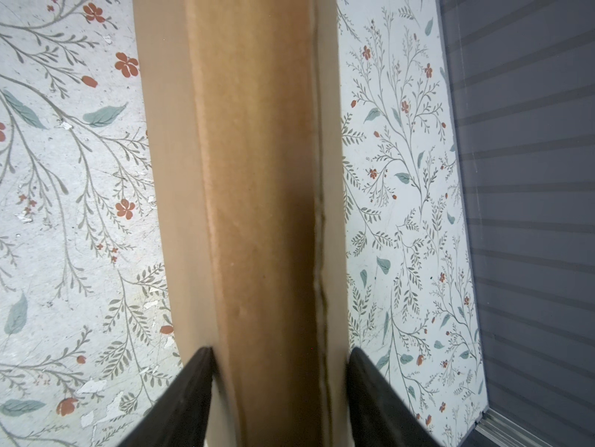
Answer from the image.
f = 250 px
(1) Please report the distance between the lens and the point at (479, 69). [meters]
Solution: Approximately 0.407 m.
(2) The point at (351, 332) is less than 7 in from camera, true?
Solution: No.
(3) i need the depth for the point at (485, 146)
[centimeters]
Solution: Approximately 43.5 cm.
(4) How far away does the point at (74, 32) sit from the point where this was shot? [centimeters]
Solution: Approximately 16.6 cm.
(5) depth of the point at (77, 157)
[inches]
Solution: Approximately 6.8 in.
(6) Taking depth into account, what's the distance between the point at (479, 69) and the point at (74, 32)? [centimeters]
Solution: Approximately 51.4 cm.
